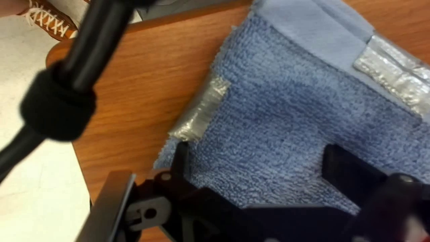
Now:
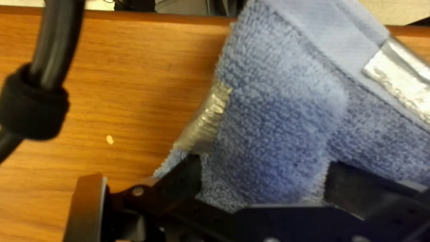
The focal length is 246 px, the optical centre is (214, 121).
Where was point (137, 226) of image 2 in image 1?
on the gripper
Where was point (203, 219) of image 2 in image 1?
on the gripper
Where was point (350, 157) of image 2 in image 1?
moved
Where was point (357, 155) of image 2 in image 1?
moved
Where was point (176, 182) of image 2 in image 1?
on the gripper
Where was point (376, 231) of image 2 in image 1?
on the gripper
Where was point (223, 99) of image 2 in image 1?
moved
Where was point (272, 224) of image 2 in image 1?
on the gripper
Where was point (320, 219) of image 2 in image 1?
on the gripper
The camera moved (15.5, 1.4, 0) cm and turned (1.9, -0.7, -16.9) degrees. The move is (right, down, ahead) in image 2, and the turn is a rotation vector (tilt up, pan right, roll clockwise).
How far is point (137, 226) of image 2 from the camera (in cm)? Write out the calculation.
Match in image 1: it moves with the camera, so can't triangulate
Depth: about 9.1 cm
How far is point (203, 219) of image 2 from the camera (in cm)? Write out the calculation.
Match in image 1: it moves with the camera, so can't triangulate
Depth: about 8.4 cm
